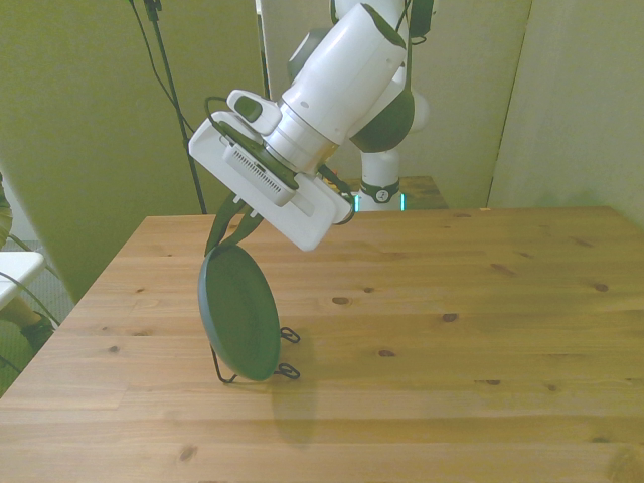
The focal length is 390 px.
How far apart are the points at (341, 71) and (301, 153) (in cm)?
9.2
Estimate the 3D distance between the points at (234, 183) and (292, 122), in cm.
10.9
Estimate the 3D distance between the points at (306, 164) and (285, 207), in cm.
6.2
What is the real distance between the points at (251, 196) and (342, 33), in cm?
20.4
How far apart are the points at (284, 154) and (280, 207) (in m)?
0.070
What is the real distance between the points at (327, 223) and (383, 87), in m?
0.163
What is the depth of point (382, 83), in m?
0.410
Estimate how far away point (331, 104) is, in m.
0.406
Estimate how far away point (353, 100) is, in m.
0.406
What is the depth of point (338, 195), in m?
0.466
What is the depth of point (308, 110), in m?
0.409
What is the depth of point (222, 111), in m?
0.444
